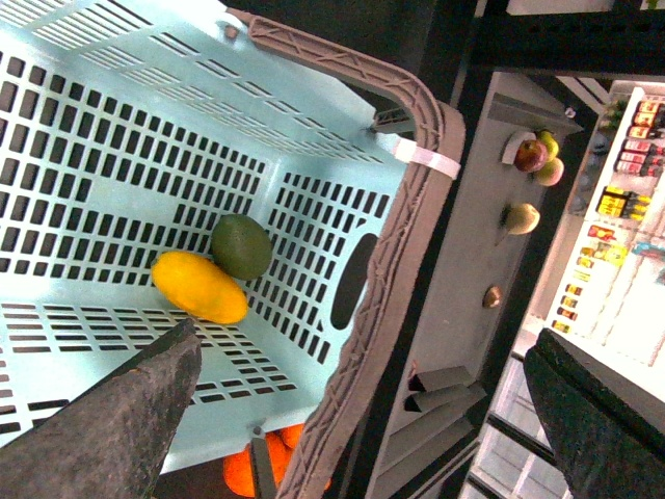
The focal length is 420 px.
At which pixel can you see the brown handle, and how far away, in centimeters?
(384, 282), 21 cm

Tell me how far into the scene the basket seen at (104, 125) sits, measured from the camera. Measure in centimeters. Roughly is fine.
About 36 cm.

quick check: the point at (27, 426) or the point at (362, 341) closer to cam?
The point at (362, 341).

Locate a mango and estimate the distance from the camera (centimeters).
(201, 287), 42 cm

